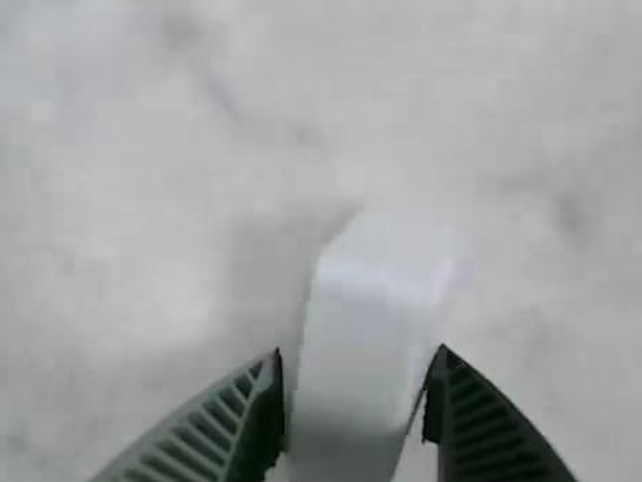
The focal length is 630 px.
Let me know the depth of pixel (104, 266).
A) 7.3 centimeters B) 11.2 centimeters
B
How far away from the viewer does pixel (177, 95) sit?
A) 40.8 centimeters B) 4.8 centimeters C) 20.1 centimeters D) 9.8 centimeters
D
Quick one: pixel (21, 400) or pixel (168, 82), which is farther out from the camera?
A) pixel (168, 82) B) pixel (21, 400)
B
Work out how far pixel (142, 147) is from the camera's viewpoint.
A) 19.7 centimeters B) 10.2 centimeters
B
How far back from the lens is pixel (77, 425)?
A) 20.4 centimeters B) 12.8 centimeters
B
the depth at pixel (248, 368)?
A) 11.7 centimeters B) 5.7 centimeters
A
